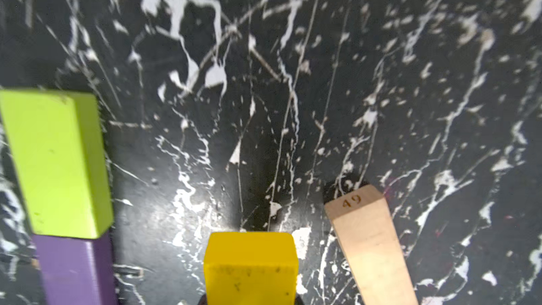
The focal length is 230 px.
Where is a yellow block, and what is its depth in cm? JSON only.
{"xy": [249, 261], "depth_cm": 7.1}
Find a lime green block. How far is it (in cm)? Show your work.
Pixel: (51, 121)
Opposite edges: (45, 91), (66, 236)
Apparent size = sqrt((66 - 45)**2 + (236 - 91)**2) = 147 px
True size ~ 6.0 cm
Depth = focal length * true size / apparent size = 230 * 6.0 / 147 = 9.4 cm
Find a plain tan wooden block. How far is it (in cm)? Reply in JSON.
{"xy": [358, 213], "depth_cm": 10.2}
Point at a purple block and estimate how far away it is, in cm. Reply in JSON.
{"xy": [76, 262], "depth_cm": 11.3}
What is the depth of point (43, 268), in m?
0.11
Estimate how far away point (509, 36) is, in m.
0.09
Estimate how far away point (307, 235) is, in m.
0.12
